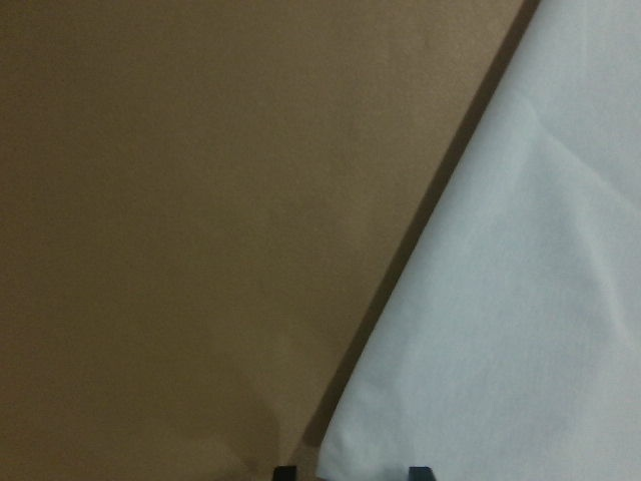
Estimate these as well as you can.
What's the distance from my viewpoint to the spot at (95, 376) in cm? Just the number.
13.8

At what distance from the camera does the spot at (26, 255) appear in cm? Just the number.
12.8

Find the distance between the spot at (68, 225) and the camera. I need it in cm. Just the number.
13.0

